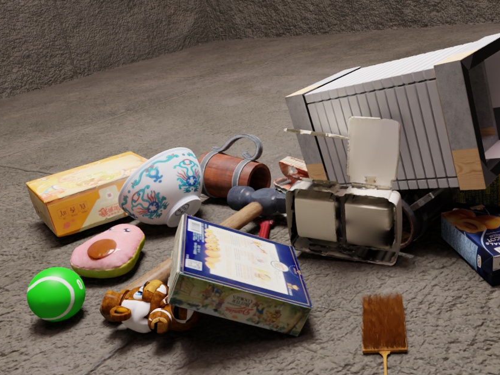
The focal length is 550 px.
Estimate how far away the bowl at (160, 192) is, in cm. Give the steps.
Edge pixels: (119, 193), (201, 193)
Real span ≈ 13.0 cm
Span in the image = 201 − 119 = 82 px
Depth = focal length × real span ÷ span in the image = 550 × 13.0 ÷ 82 = 87.2 cm
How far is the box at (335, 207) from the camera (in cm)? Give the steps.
Edge pixels: (351, 116), (351, 260)
Real span ≈ 17.8 cm
Span in the image = 260 − 116 = 144 px
Depth = focal length × real span ÷ span in the image = 550 × 17.8 ÷ 144 = 68.0 cm
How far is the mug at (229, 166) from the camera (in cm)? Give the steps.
Edge pixels: (202, 189), (270, 171)
Real span ≈ 11.9 cm
Span in the image = √((270 − 202)² + (189 − 171)²) = 70 px
Depth = focal length × real span ÷ span in the image = 550 × 11.9 ÷ 70 = 93.5 cm
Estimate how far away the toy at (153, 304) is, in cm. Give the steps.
Edge pixels: (101, 312), (197, 313)
Real span ≈ 10.7 cm
Span in the image = √((197 − 101)² + (313 − 312)²) = 96 px
Depth = focal length × real span ÷ span in the image = 550 × 10.7 ÷ 96 = 61.3 cm
